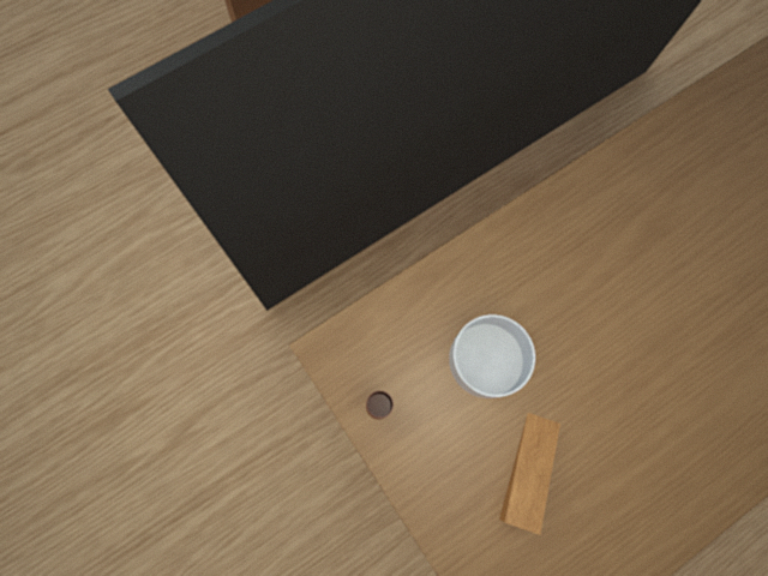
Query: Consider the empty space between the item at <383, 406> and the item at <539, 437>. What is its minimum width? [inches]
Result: 10.0
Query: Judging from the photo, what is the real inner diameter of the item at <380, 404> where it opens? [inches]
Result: 1.8
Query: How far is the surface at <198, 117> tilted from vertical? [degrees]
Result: 0
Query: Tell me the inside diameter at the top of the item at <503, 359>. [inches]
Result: 5.8
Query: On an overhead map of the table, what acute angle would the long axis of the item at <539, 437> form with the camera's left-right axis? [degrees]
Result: 72
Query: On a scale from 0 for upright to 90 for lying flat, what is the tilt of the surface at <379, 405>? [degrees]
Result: 90
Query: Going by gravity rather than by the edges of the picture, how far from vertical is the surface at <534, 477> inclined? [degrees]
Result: 77
